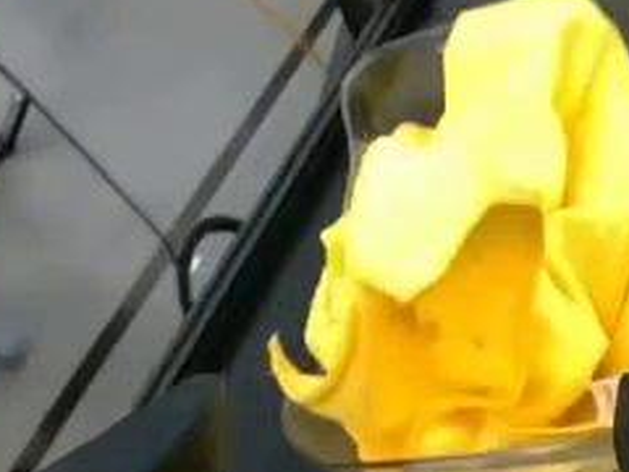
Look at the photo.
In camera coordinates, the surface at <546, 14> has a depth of 335 millimeters.
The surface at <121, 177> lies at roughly 2342 millimeters from the camera.
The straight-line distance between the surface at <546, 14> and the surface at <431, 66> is 91 millimeters.
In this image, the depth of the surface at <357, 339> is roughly 278 millimeters.
